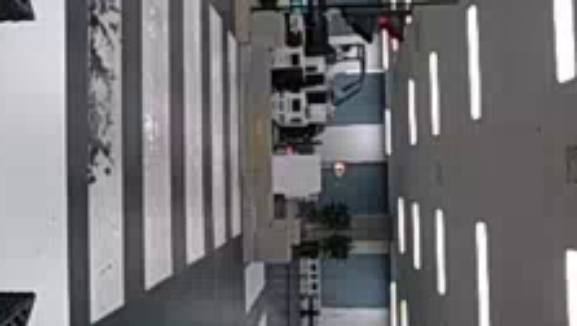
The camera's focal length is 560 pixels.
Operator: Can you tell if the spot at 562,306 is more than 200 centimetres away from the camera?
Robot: yes
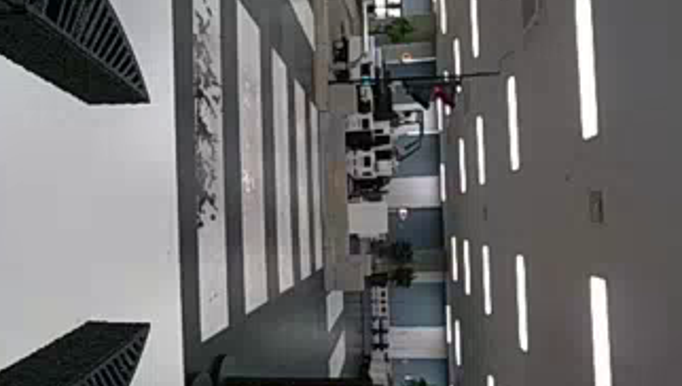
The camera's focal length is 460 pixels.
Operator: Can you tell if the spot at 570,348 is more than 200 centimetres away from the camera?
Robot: yes
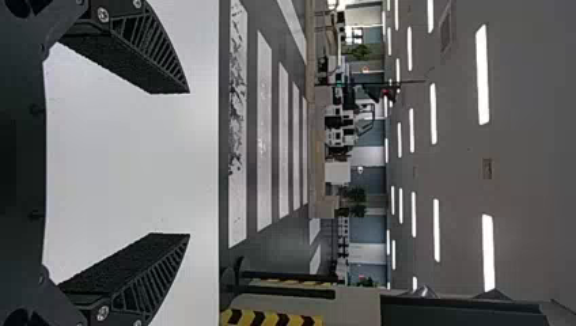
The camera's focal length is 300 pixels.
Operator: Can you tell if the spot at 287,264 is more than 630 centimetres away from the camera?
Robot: no
